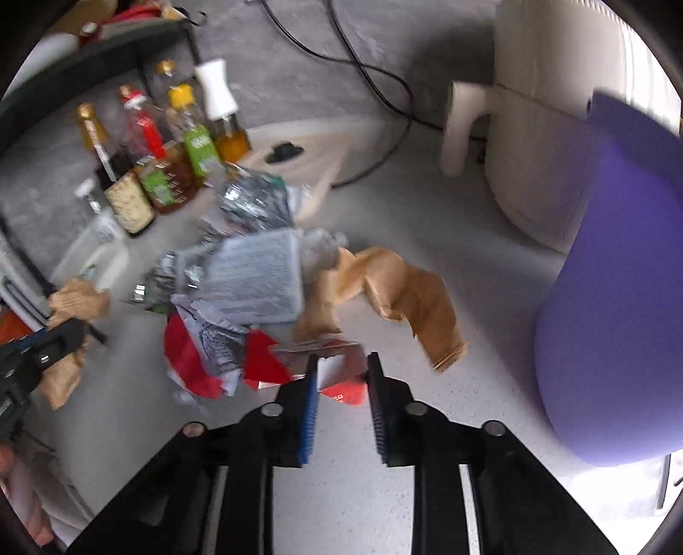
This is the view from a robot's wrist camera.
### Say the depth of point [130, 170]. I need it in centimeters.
27 centimeters

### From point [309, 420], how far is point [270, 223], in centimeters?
15 centimeters

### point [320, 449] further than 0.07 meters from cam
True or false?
True

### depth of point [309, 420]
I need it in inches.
3 inches

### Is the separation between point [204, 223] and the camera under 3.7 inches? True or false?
False

